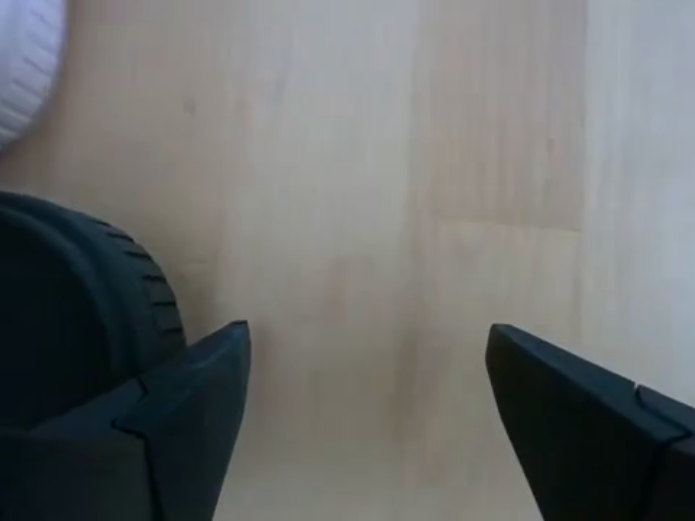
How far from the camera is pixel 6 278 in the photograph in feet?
0.297

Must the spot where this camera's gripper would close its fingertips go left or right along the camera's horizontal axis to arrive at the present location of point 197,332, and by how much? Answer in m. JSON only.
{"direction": "left", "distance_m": 0.045}

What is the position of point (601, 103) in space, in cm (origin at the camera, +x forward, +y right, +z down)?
(13.7, 7.3, -4.5)

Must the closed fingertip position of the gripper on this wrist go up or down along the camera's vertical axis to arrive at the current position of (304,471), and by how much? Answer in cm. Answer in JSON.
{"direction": "down", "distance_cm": 3.3}

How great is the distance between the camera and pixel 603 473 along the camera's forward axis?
0.070 m

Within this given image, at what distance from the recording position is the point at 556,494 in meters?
0.081

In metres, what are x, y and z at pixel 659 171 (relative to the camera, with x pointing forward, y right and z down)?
(0.135, 0.088, -0.025)

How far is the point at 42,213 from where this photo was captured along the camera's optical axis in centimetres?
9.5

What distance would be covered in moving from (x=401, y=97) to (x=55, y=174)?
3.84 inches

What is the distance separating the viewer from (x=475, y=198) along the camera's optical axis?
0.427ft

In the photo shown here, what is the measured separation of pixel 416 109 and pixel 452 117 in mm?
10

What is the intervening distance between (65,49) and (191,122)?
4.2 cm

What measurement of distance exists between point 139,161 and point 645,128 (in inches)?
5.61

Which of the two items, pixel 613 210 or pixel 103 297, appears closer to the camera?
pixel 103 297

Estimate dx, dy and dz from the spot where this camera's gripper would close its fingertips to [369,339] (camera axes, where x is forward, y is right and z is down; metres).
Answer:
(0.013, 0.000, 0.000)

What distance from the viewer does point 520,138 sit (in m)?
0.134

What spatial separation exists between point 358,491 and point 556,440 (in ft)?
0.185

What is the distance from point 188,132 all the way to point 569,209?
0.107 meters

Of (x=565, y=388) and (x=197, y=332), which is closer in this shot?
(x=565, y=388)

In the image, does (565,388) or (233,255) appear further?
(233,255)

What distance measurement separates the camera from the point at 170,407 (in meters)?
0.066

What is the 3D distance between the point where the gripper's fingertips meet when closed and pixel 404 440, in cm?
2.9

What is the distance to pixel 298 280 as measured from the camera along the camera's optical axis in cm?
12.4

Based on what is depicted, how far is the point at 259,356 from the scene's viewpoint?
12.0 cm

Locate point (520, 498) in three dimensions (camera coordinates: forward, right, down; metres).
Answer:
(0.119, 0.044, 0.060)
